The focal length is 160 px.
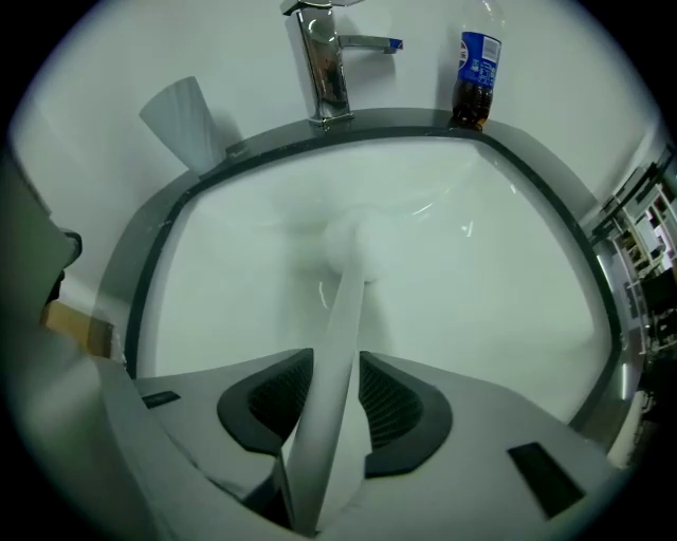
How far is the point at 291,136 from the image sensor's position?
0.572ft

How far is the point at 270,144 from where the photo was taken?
17.4 cm

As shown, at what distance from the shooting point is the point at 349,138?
168mm

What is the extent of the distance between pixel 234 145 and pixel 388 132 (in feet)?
0.804

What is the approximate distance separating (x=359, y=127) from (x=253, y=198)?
17.3 cm

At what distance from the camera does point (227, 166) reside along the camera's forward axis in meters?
0.167

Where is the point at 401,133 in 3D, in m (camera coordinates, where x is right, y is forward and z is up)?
(0.083, 0.166, 0.179)

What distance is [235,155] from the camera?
0.581 ft

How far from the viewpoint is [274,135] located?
18.6cm

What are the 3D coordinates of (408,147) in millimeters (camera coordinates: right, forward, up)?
(97, 178, 168)

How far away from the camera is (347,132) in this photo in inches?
6.41

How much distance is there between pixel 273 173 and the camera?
7.26 inches

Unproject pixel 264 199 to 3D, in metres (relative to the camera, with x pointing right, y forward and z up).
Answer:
(-0.105, 0.207, 0.100)

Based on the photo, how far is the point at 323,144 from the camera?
0.169 m
